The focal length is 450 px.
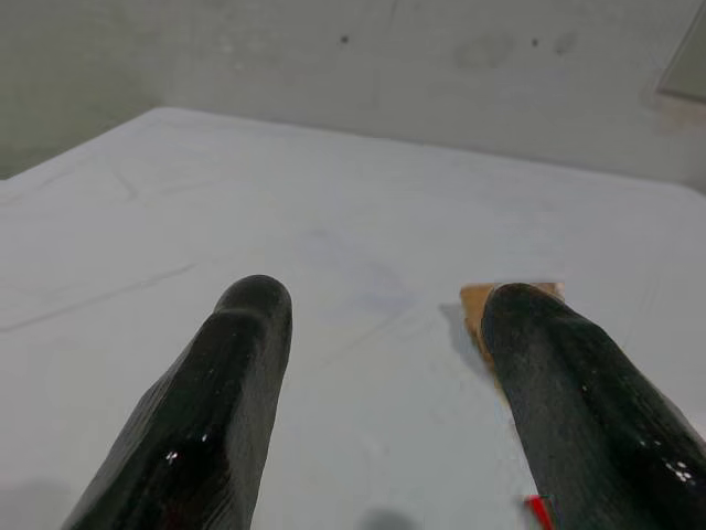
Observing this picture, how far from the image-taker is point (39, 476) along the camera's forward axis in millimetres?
155

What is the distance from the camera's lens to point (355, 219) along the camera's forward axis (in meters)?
0.396

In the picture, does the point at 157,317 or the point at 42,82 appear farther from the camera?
the point at 42,82

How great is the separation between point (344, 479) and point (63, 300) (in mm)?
178

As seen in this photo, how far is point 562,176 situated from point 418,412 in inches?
28.54

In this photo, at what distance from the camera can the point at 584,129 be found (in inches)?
32.76

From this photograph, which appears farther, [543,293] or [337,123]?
[337,123]

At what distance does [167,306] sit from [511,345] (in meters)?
0.208

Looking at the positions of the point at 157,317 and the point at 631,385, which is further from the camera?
the point at 157,317

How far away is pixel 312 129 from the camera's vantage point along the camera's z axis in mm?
823

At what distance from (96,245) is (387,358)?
0.206m

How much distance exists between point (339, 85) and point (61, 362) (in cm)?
71.2

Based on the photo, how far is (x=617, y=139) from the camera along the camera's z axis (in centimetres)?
83.6

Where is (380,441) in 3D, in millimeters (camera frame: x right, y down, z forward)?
(9, 74, 192)

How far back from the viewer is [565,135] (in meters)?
0.837

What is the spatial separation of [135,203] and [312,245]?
152 mm

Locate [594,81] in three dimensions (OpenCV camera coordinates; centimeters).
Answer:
(41.8, -33.2, 80.1)

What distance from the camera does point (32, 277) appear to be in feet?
0.829

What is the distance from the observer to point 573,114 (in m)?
0.823

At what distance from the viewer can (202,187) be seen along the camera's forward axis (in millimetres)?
415

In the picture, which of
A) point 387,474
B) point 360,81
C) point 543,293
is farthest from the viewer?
point 360,81

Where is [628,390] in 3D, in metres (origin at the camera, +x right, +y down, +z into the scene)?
(0.039, 0.018, 0.064)

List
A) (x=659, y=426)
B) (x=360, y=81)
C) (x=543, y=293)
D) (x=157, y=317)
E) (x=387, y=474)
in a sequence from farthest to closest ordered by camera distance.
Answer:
(x=360, y=81)
(x=157, y=317)
(x=387, y=474)
(x=543, y=293)
(x=659, y=426)
